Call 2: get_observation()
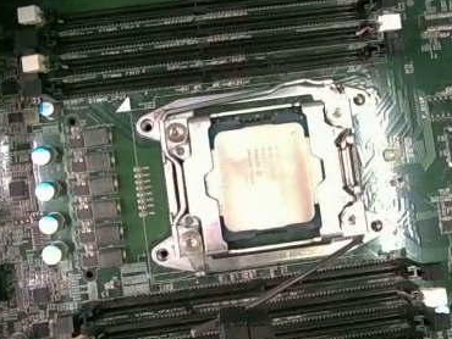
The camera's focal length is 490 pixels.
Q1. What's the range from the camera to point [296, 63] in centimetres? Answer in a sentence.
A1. The distance between the lens and point [296, 63] is 21.1 cm.

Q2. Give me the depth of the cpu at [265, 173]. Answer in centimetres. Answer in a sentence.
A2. The camera sees the cpu at [265, 173] at a depth of 20.5 cm.

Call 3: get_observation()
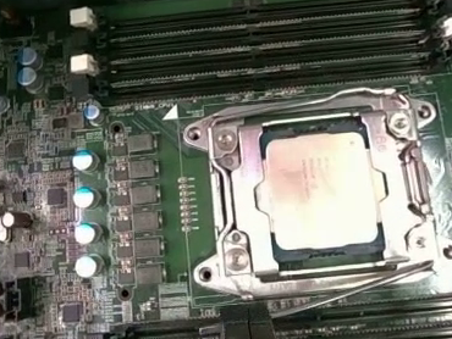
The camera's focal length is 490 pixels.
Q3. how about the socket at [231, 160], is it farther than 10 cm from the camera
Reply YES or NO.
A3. YES.

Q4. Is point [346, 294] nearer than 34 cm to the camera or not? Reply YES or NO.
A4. YES.

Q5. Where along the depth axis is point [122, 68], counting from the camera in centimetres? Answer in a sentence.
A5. Point [122, 68] appears at a camera distance of 19.9 cm.

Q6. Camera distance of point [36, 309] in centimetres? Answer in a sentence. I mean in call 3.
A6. Measured from the camera, point [36, 309] is 19.1 cm away.

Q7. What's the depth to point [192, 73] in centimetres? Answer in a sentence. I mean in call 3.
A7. The distance from the camera to point [192, 73] is 20.2 cm.

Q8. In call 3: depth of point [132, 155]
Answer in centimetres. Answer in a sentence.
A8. Point [132, 155] has a depth from the camera of 19.7 cm.

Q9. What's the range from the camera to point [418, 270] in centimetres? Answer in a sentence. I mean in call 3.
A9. Relative to the camera, point [418, 270] sits at a depth of 18.8 cm.

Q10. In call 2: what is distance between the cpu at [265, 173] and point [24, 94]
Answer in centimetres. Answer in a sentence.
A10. The cpu at [265, 173] and point [24, 94] are 11.0 cm apart.

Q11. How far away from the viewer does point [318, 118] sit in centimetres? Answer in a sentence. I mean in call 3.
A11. The camera sees point [318, 118] at a depth of 19.3 cm.

